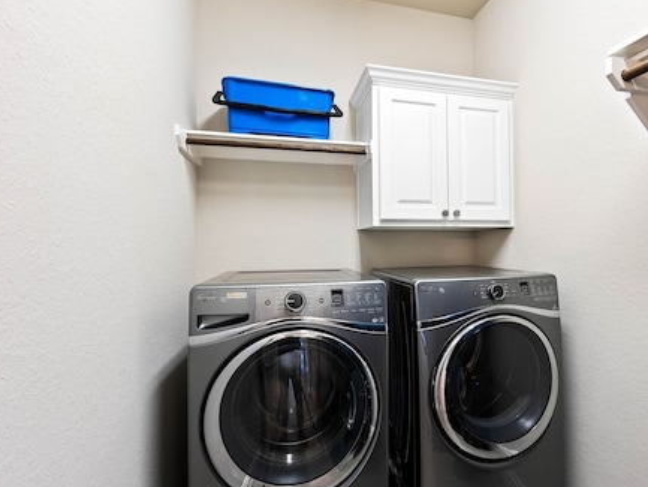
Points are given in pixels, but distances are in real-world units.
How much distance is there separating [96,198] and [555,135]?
1809mm

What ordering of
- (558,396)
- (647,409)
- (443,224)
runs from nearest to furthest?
(647,409)
(558,396)
(443,224)

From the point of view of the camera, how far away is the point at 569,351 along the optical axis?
1.41 metres

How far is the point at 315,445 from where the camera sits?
4.15 ft

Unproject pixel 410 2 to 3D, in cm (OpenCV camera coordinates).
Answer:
(57, -153, 208)

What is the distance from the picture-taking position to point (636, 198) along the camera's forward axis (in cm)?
112

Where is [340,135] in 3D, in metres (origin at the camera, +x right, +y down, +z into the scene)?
(0.12, -0.66, 2.06)

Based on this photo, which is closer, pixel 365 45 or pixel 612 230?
pixel 612 230

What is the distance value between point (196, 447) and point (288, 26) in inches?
84.7

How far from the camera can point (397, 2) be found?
2095 mm

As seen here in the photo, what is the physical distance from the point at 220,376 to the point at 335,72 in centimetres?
178

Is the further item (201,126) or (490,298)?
(201,126)

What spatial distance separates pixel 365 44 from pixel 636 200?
171 centimetres

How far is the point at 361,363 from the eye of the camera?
1224 millimetres

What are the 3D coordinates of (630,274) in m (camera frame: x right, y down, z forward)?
(1.17, 0.12, 1.15)

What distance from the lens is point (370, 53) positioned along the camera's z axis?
2.11 meters

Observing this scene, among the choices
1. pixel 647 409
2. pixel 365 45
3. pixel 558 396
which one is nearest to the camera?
pixel 647 409

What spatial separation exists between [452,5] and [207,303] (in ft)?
7.55

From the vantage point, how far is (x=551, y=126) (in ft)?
4.99

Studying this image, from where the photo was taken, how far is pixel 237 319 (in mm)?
1173

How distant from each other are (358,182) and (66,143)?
149 cm

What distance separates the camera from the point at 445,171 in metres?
1.73

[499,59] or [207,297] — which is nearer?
[207,297]
